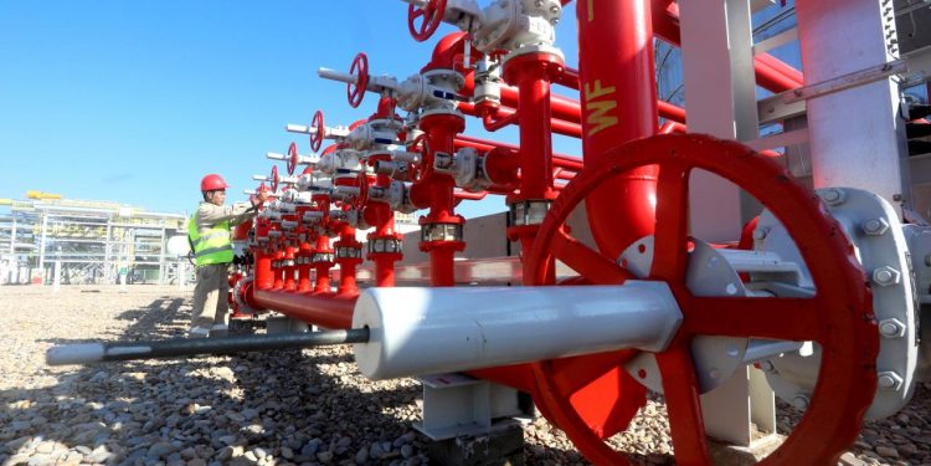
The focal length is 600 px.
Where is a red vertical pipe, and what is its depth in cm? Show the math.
Pixel: (440, 196)
Opposite edges: (440, 114), (441, 285)
Apparent size = √((441 − 440)² + (285 − 114)²) = 171 px
True size ≈ 95.8 cm
Depth = focal length × true size ÷ apparent size = 600 × 95.8 ÷ 171 = 336.1 cm
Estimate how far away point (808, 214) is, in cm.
146.5
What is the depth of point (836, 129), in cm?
224.8
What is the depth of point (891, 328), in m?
1.623
